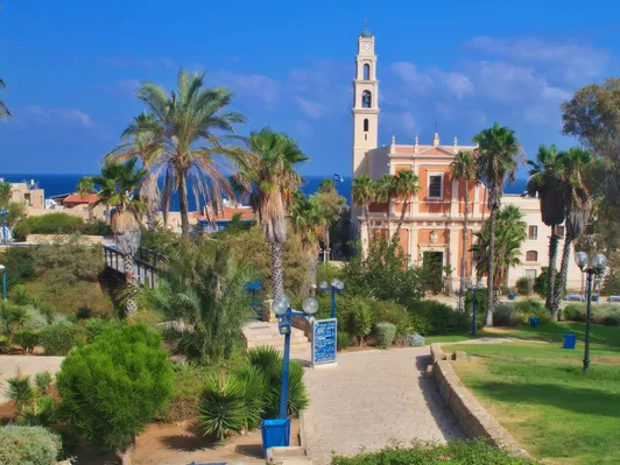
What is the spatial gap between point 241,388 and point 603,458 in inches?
230

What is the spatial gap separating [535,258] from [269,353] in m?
38.8

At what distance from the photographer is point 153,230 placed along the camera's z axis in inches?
1233

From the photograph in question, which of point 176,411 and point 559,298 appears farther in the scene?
point 559,298

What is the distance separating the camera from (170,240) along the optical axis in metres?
27.2

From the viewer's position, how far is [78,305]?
86.5ft

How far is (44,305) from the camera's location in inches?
969

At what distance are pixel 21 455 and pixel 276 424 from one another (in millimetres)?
3610

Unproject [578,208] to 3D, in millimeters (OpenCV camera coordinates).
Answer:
(13257, -1208, 31443)

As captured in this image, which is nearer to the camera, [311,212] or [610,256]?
[311,212]

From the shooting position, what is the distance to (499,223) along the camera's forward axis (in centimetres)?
3754

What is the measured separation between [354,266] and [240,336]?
42.7 feet

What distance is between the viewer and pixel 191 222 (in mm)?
54296

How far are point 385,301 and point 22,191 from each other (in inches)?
2502

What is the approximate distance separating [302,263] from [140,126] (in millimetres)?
11451

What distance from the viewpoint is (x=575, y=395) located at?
11.3m

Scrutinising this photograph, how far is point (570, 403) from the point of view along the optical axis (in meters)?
10.7

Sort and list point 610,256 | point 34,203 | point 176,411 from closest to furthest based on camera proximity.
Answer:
point 176,411 → point 610,256 → point 34,203

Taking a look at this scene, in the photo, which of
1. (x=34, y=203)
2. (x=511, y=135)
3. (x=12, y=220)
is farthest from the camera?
(x=34, y=203)

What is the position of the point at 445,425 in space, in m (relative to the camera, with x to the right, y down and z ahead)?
(2.44, 3.48, 11.50)

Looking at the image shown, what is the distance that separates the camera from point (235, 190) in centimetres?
2291

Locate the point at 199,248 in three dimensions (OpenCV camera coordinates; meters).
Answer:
(-2.35, 0.35, 13.76)

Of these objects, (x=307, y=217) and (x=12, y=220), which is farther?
(x=12, y=220)
